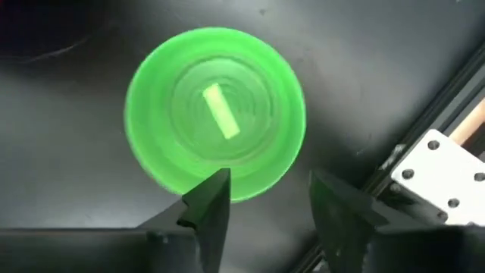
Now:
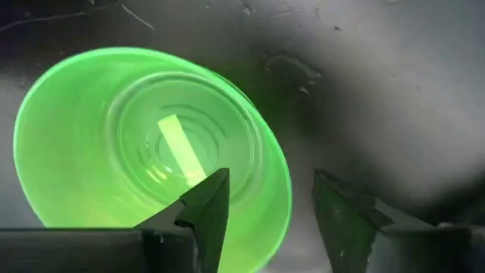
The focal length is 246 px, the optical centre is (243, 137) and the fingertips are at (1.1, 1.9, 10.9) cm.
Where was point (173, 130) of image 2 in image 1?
[213, 97]
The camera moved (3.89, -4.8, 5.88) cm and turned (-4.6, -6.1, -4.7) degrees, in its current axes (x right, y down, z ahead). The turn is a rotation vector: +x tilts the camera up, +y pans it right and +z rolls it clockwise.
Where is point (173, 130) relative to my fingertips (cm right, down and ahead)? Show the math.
Same point in image 1: (213, 97)
Lens distortion: small
Corrected for the turn = (213, 97) rotated by (4.6, 6.1, 4.7) degrees = (243, 75)
Parallax in x = 243 − 173 = 70 px
Pixels from centre = 243 − 243 = 0 px
Depth = (focal length × move right − pixels from centre × move ahead) ÷ parallax = (246 × 3.89 − 0 × 5.88) ÷ 70 = (956.94 − 0) ÷ 70 = 956.94 ÷ 70 = 13.7 cm
Right of the camera = (x − centre x) × depth ÷ focal length = (173 − 243) × 13.7 ÷ 246 = -3.9 cm
Down from the camera = (y − centre y) × depth ÷ focal length = (130 − 137) × 13.7 ÷ 246 = -0.4 cm
Offset = (right, down, depth) − fingertips = (-3.9, -0.4, 13.7) − (1.1, 1.9, 10.9) = (-5.0, -2.3, 2.8) cm
Would closing now pinch that exact spot? no
